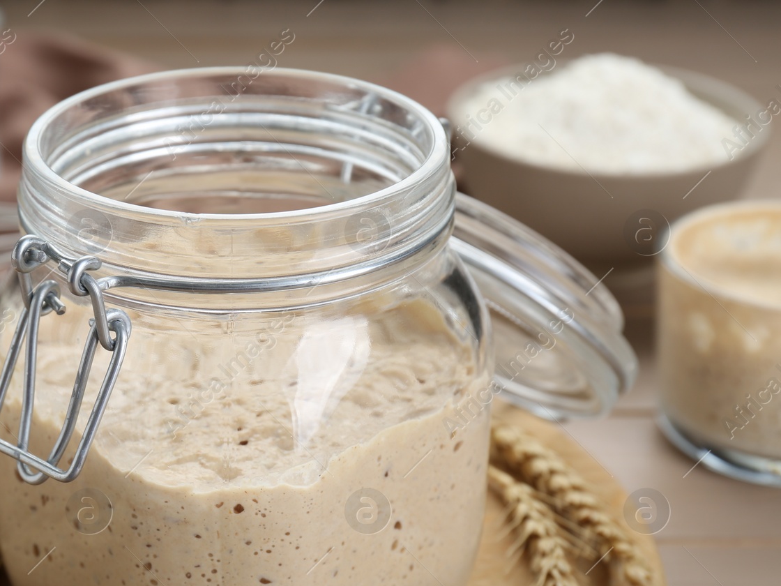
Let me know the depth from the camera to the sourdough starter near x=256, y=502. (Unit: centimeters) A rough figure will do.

40

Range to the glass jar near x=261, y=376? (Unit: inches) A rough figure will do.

16

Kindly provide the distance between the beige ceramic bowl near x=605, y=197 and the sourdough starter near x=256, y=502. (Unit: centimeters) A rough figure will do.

27

